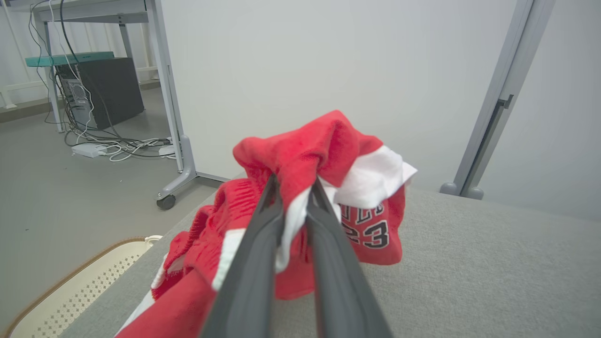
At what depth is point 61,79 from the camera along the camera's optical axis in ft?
4.915

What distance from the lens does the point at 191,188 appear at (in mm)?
1039

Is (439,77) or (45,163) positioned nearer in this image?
(439,77)

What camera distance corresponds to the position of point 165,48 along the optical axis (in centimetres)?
81.4

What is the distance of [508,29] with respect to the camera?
1.595ft

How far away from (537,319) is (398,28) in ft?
1.952

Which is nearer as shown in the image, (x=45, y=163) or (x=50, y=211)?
(x=50, y=211)

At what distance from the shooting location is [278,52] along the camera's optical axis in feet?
2.238

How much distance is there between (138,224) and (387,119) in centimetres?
93.1

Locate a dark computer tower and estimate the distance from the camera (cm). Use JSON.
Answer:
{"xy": [101, 89], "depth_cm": 161.7}

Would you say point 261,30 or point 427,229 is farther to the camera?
point 261,30

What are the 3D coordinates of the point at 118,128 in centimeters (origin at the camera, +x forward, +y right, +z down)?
(171.7, -136.6, -25.6)

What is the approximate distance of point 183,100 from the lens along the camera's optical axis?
88.2 centimetres

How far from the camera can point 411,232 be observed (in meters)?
0.304

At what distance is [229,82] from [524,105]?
82.6cm

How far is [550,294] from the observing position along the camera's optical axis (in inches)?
8.57

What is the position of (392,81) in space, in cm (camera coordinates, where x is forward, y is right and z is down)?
(61.2, 24.9, -21.6)

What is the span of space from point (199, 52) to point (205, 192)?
566 millimetres
